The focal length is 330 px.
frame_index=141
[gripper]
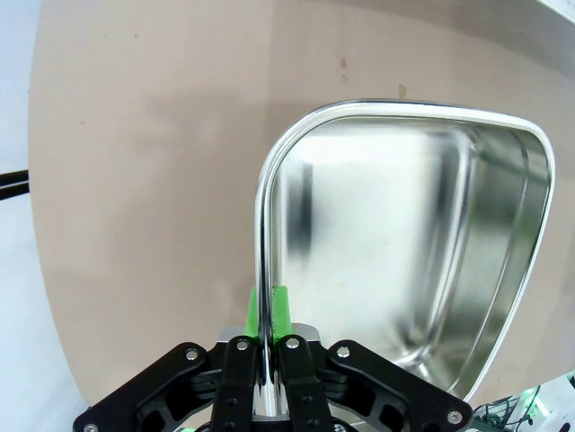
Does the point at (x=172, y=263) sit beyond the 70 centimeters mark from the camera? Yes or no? No.
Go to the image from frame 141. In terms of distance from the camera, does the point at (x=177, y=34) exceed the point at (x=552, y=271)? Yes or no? No.
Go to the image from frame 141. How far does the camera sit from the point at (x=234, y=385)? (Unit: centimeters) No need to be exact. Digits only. 9
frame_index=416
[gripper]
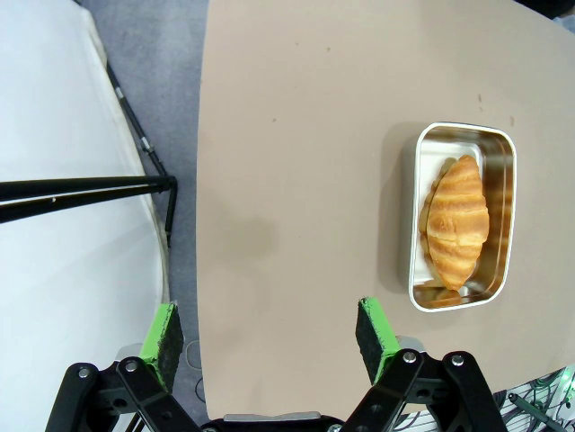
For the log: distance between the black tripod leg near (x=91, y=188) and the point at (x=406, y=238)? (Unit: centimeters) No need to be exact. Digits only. 48
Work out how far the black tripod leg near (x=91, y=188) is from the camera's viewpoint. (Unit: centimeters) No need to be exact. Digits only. 48
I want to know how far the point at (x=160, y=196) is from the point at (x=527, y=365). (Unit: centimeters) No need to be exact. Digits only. 117
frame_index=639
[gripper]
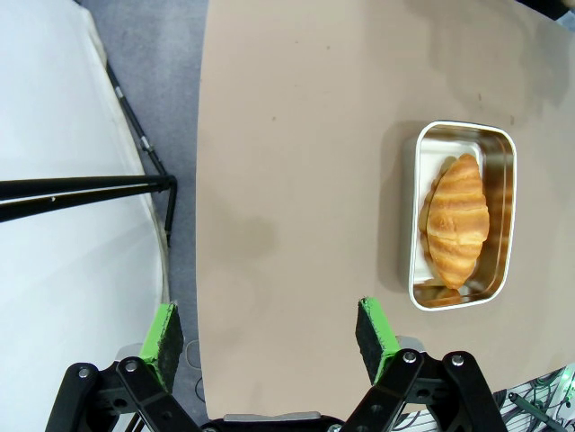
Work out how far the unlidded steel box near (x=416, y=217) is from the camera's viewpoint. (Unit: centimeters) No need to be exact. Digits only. 31
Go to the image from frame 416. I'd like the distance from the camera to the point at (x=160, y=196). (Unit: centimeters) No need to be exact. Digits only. 113
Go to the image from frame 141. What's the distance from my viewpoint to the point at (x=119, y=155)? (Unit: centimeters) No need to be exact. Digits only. 27
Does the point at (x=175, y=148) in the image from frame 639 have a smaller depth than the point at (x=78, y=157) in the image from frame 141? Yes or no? No.
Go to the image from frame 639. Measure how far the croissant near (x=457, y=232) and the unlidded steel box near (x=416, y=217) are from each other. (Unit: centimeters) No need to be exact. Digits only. 5
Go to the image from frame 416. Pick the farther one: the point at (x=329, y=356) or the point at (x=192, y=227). point at (x=192, y=227)
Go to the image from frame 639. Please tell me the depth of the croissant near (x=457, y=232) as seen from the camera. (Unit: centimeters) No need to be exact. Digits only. 29
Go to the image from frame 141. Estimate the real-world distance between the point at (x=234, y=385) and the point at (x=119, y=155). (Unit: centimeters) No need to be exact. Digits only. 25
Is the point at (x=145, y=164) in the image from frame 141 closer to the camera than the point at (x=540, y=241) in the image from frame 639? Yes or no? Yes.
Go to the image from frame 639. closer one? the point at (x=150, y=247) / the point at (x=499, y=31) point at (x=499, y=31)
